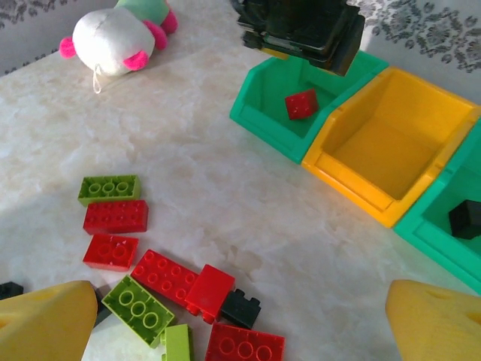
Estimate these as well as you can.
[request] How far sideways must you move the gripper to be aligned with the orange bin @ (386, 143)?
A: 20.2 cm to the left
B: 20.2 cm to the right
[reply] B
[request] 51 cm forward along the gripper axis — would that still leave it short of the orange bin @ (386, 143)?
A: Yes
B: No
[reply] B
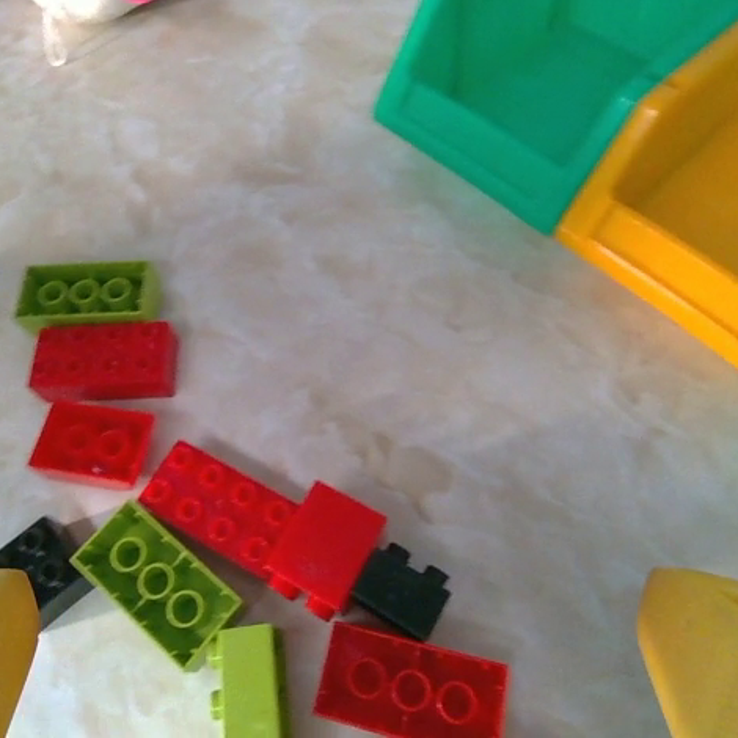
[request] How far sideways must you move the gripper to be aligned with the orange bin @ (707, 211)?
A: 19.5 cm to the left
B: 19.5 cm to the right
[reply] B
[request] 10 cm forward along the gripper axis — would that still leave it short of the orange bin @ (707, 211)?
A: Yes
B: No
[reply] A
